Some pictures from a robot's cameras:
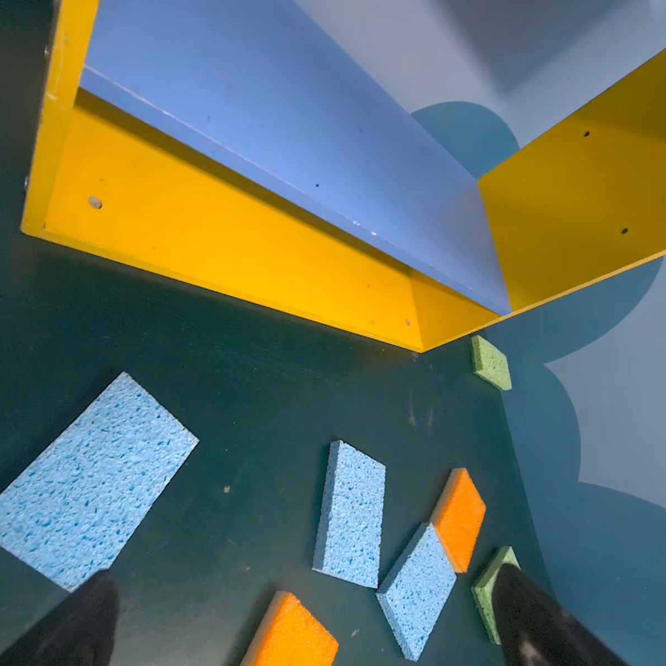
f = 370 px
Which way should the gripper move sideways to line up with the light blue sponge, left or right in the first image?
Left.

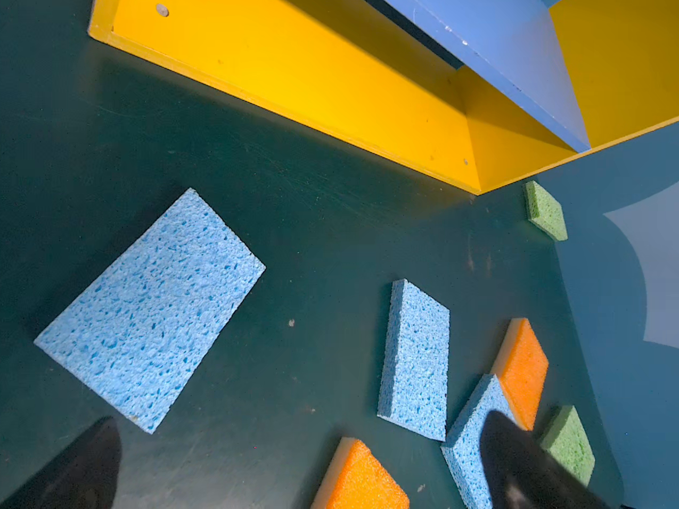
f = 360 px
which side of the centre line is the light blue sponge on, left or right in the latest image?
Right.

